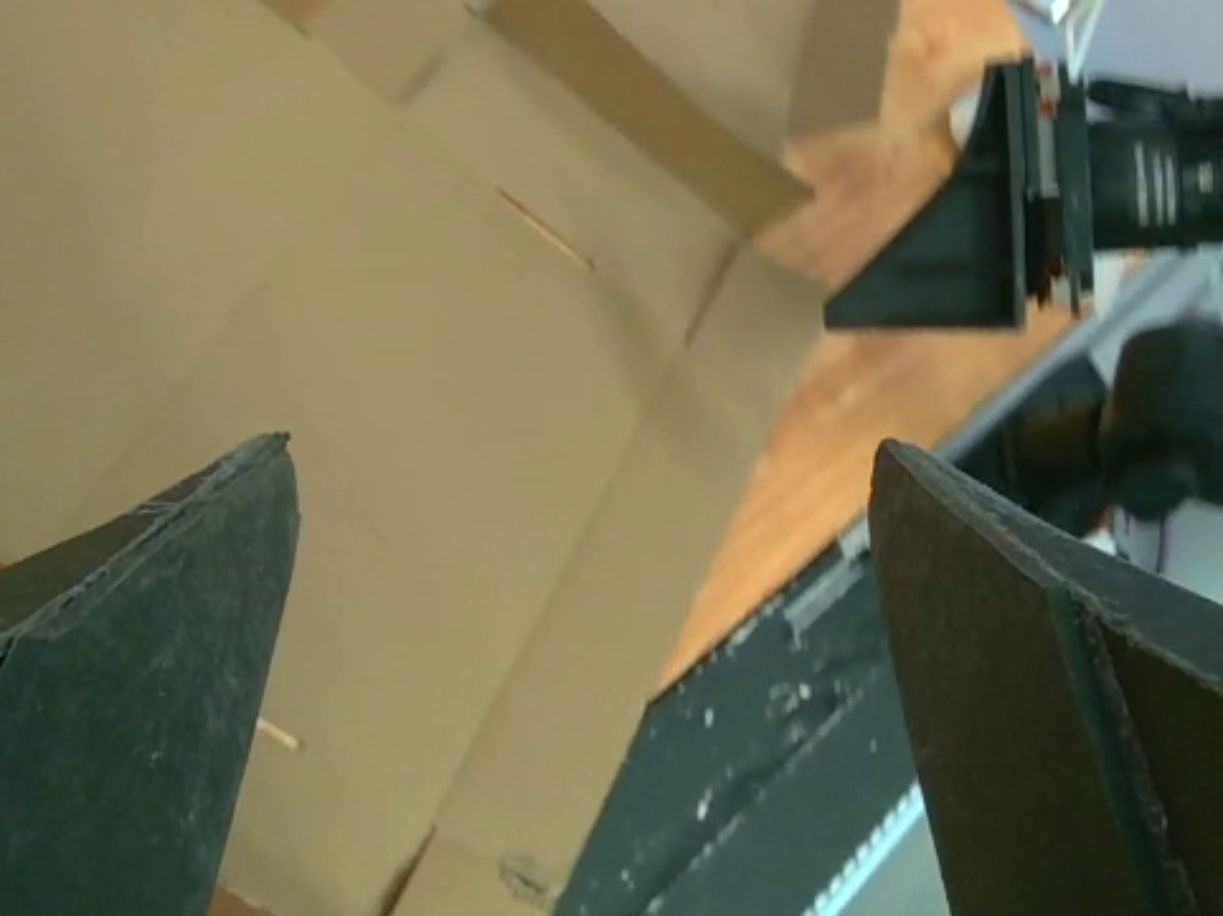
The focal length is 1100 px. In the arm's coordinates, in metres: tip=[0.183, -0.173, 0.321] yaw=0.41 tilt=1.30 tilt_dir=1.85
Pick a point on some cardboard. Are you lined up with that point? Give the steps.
Cardboard: at (110, 191)
Going straight down, the gripper lands at: (209, 653)
Gap right in the image ~ -0.064 m
Gap up in the image ~ 0.177 m
Image right, in the arm's axes = (cos(yaw), sin(yaw)) = (cos(0.41), sin(0.41)) = (0.917, 0.399)
Image up, in the arm's axes = (-sin(yaw), cos(yaw)) = (-0.399, 0.917)
Move = gap right * image right + gap up * image up = -0.064 * (0.917, 0.399) + 0.177 * (-0.399, 0.917) = (-0.129, 0.137) m
Goal = tip + move = (0.183, -0.173) + (-0.129, 0.137) = (0.054, -0.036) m
Length of the move = sqrt((-0.129)**2 + 0.137**2) = 0.188 m
Lined up (within 0.02 m)? 0.188 >= 0.02, so no
